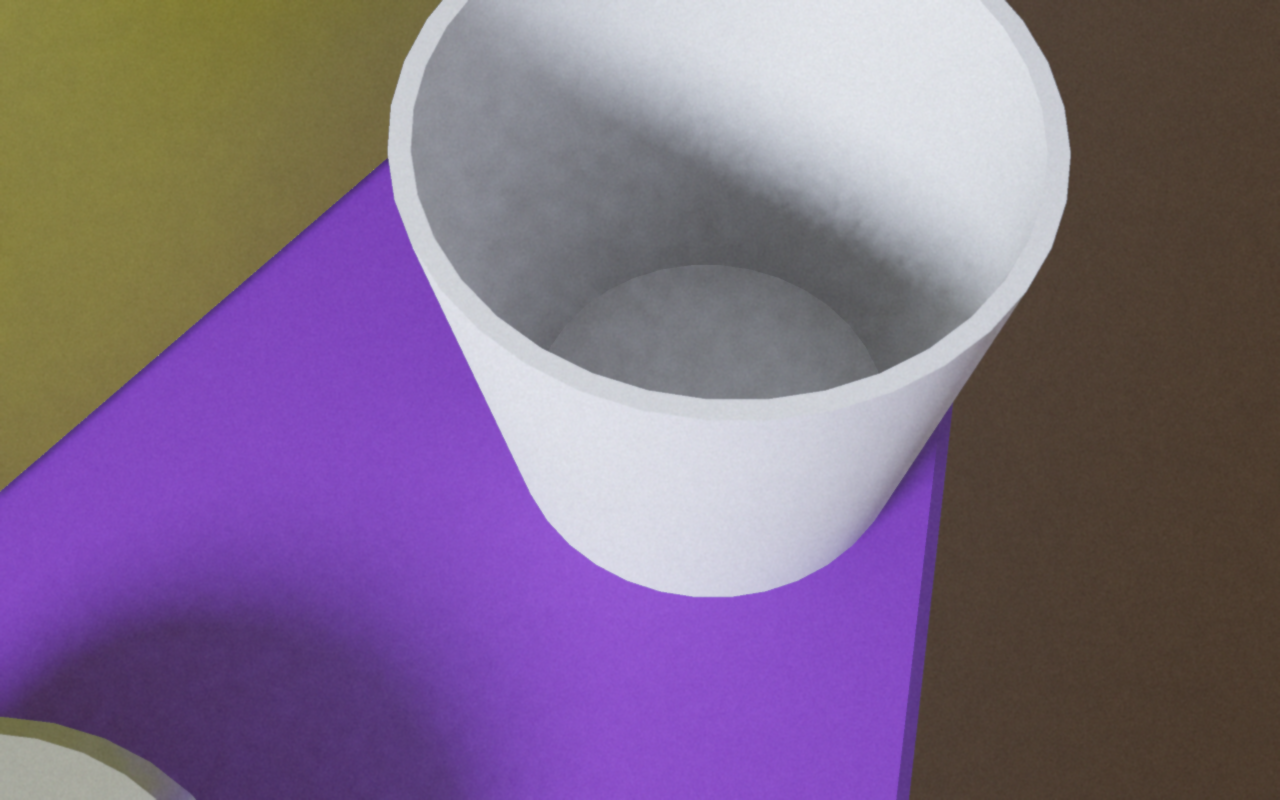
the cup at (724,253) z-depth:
14.2 inches
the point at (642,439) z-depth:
10.7 inches
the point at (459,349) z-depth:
14.1 inches
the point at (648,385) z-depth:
13.8 inches
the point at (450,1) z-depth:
11.7 inches
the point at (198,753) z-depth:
12.6 inches
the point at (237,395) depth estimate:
13.9 inches
